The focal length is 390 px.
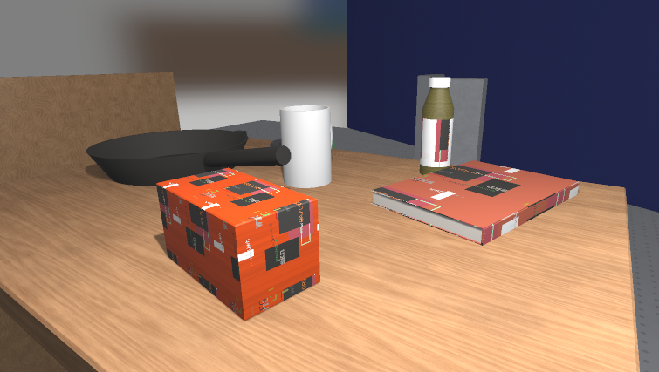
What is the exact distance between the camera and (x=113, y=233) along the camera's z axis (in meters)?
0.404

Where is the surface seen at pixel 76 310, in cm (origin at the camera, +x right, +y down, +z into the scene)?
(-17.8, 8.8, 27.8)

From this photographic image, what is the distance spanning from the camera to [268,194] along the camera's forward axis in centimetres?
29.3

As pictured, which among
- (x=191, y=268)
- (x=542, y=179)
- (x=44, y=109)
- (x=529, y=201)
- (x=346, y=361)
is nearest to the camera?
(x=346, y=361)

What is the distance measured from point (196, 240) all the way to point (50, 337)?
4.34 inches

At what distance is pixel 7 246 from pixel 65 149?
56.5 centimetres

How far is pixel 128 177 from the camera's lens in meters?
0.550

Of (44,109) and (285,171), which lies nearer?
(285,171)

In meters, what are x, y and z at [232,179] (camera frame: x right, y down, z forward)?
(-0.083, -0.006, 0.335)

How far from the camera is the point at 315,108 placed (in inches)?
22.08

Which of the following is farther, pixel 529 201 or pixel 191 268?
pixel 529 201

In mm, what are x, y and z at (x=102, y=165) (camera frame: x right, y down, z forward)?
(-319, -30, 553)

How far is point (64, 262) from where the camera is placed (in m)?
0.346

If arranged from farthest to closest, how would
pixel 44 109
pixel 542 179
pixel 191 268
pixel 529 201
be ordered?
pixel 44 109, pixel 542 179, pixel 529 201, pixel 191 268

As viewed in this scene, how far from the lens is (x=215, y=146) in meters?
0.731

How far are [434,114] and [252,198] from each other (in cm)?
34.6

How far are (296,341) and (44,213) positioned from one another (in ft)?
1.285

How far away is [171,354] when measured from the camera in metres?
0.234

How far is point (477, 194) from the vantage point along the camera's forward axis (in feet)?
1.440

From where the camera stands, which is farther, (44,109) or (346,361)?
(44,109)

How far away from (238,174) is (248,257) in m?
0.116

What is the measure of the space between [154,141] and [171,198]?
18.28 inches

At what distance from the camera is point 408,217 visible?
1.387ft
